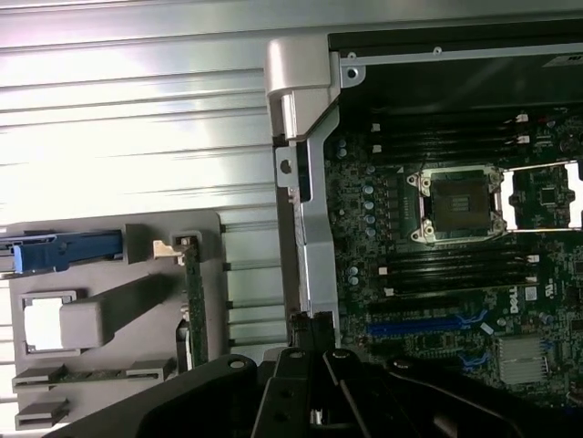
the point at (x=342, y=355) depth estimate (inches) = 4
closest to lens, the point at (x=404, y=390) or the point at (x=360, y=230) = point at (x=404, y=390)
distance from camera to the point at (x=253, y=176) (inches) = 15
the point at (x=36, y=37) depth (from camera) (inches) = 15
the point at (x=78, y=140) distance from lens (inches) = 15
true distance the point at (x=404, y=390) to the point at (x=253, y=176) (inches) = 12
